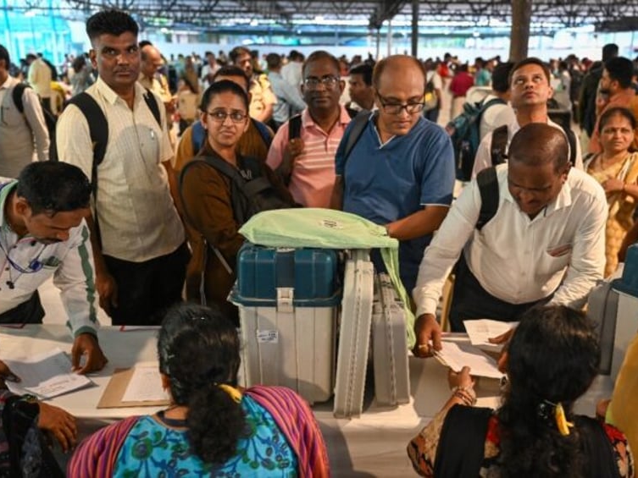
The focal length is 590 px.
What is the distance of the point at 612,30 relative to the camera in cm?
2877

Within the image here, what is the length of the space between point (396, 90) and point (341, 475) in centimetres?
112

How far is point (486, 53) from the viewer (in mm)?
23067

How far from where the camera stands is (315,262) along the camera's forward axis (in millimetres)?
1281

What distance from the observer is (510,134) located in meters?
2.49

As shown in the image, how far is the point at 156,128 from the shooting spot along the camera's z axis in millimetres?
2156

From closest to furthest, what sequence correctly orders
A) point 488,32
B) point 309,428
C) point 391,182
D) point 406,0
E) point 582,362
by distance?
point 582,362 < point 309,428 < point 391,182 < point 406,0 < point 488,32

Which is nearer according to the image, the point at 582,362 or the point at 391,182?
the point at 582,362

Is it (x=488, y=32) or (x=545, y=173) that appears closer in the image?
(x=545, y=173)

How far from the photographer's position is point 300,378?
136cm

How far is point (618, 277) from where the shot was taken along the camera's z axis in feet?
4.85

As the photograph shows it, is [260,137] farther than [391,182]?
Yes

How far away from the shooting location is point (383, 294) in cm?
140

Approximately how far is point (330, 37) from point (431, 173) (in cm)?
3270

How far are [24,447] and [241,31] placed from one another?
102 feet

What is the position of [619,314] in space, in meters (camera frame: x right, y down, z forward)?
(0.73, 0.18, 1.43)

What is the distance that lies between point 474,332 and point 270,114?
11.1 feet

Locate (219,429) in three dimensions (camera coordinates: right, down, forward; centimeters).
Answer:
(-16, 31, 96)

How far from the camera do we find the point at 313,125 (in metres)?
2.40

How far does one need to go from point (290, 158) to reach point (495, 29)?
110ft

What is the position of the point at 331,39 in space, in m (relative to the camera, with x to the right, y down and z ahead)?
(0.71, -11.09, 32.68)

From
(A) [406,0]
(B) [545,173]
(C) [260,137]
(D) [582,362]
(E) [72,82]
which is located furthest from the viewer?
(A) [406,0]

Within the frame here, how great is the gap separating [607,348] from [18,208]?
1.52 meters
